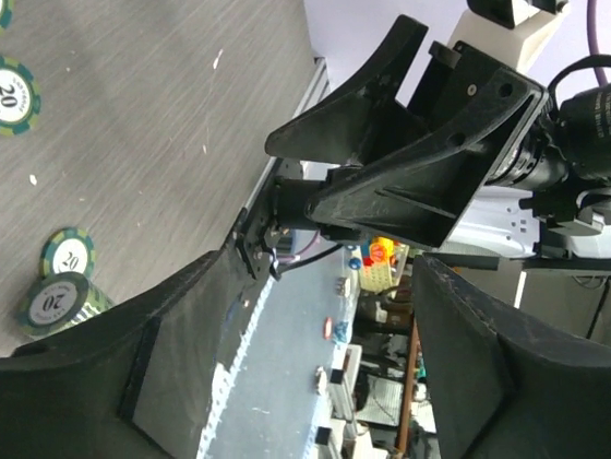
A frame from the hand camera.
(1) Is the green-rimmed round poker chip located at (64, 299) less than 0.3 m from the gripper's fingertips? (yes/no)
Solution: yes
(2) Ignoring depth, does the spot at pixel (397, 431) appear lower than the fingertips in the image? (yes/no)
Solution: yes
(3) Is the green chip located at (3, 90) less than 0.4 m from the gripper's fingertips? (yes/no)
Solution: yes
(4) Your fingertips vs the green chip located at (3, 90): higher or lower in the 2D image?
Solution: lower
